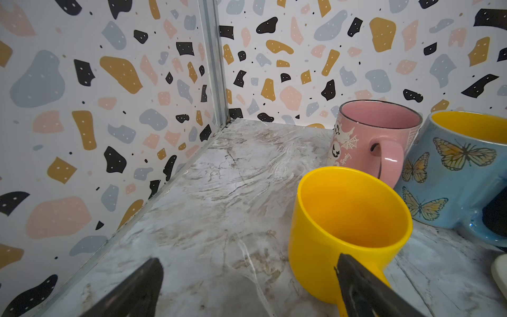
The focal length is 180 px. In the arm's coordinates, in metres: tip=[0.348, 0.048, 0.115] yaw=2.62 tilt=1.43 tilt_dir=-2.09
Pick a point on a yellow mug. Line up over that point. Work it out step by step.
Yellow mug: at (351, 216)
Going straight down, the gripper lands: below the image
Gap right in the image: about 0.103 m
Gap up in the image: about 0.071 m
Image right, in the arm's axes = (cos(yaw), sin(yaw)) = (cos(2.62), sin(2.62)) = (-0.867, 0.498)
Image up, in the arm's axes = (-sin(yaw), cos(yaw)) = (-0.498, -0.867)
Move = gap right * image right + gap up * image up = 0.103 * (-0.867, 0.498) + 0.071 * (-0.498, -0.867) = (-0.125, -0.010) m
Target = tip + move = (0.348, 0.048) + (-0.125, -0.010) = (0.223, 0.038) m
Length of the move = sqrt((-0.125)^2 + (-0.010)^2) = 0.125 m
Lined up before moving (within 0.02 m)? 0.125 >= 0.02, so no
